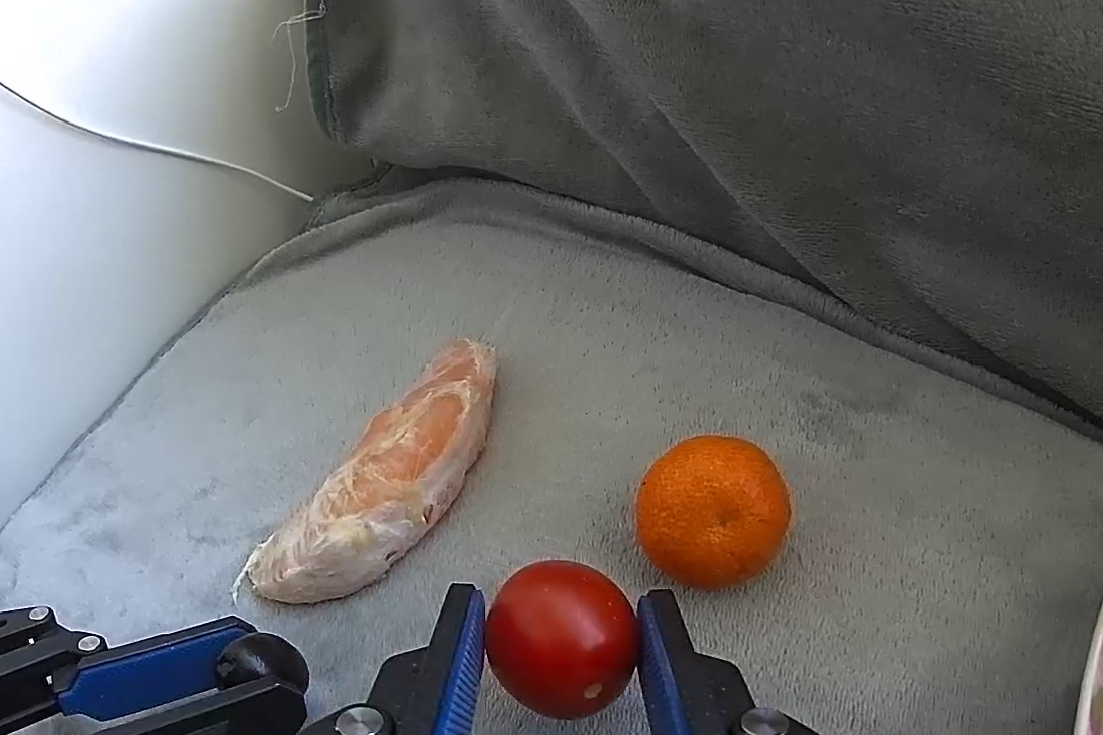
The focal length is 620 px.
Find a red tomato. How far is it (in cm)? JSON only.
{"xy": [563, 629], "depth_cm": 10.9}
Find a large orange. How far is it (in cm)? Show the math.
Location: (713, 501)
Edge pixels: (636, 511), (790, 511)
Span in the image = 790 - 636 = 154 px
Real span ~ 3.6 cm
Distance from the camera = focal length * real span / span in the image = 620 * 3.6 / 154 = 14.5 cm
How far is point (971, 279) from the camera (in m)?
0.15
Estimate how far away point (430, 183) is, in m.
0.30
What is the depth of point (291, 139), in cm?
29.9
